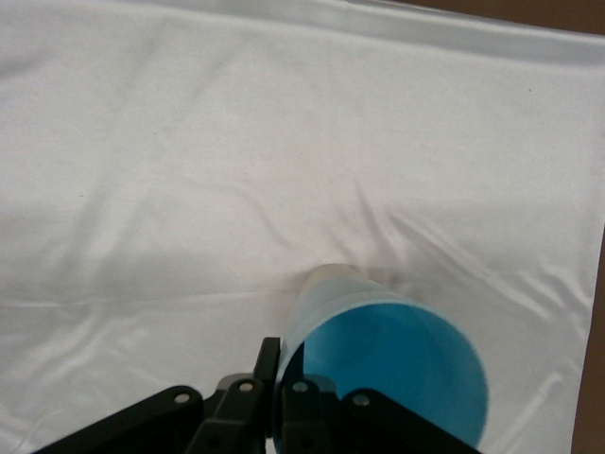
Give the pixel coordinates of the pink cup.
I can't tell, because I don't see any pink cup.

What is the distance between the camera and the cup at x=388, y=359 in cm? Tell me briefly.
Approximately 19.8 centimeters.

